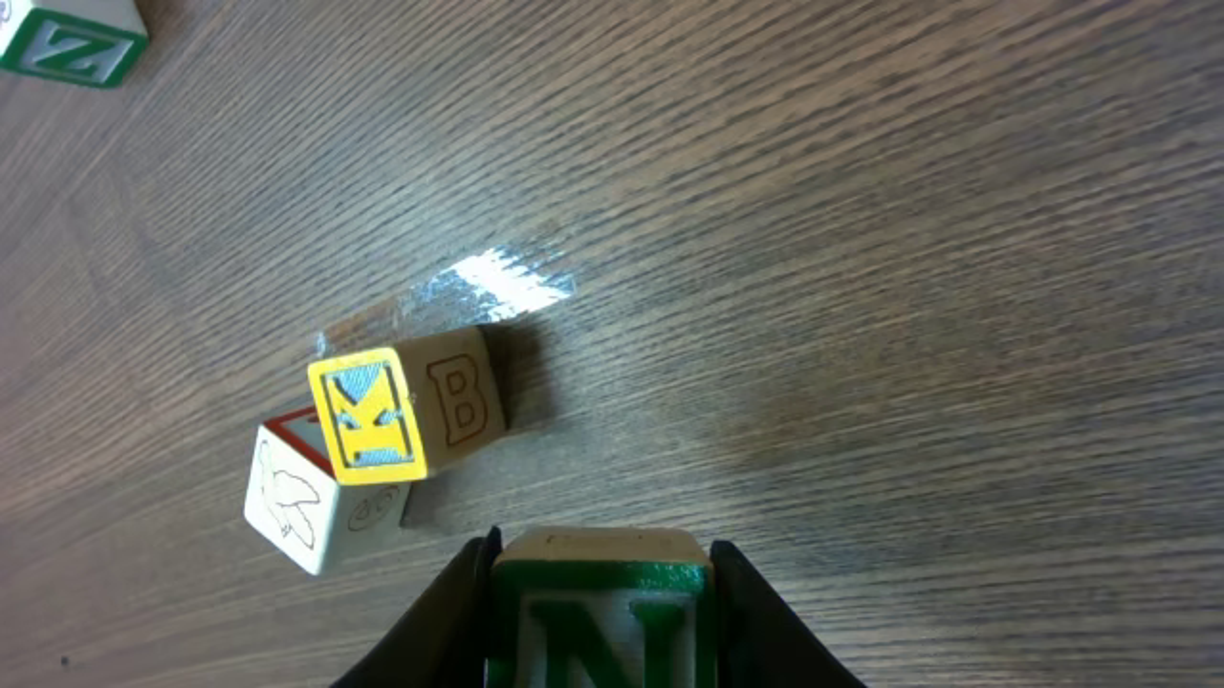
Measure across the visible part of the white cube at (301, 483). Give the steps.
Actual size ≈ 4.4 cm
Edge pixels: (255, 446), (384, 548)
Size in the image = √((384 - 255)² + (548 - 446)²) = 164 px
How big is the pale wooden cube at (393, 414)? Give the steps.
Actual size ≈ 4.1 cm
Edge pixels: (323, 431), (496, 390)
Size in the image = √((496 - 323)² + (431 - 390)²) = 178 px
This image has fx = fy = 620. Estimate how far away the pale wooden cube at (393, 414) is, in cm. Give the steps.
Distance = focal length × actual size / size in the image = 620 × 4.1 / 178 = 14.3 cm
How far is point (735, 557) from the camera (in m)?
0.085
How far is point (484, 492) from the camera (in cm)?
16.5
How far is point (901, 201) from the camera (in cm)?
11.2
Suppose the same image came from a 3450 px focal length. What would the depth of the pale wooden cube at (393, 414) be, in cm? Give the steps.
Distance = focal length × actual size / size in the image = 3450 × 4.1 / 178 = 79.5 cm
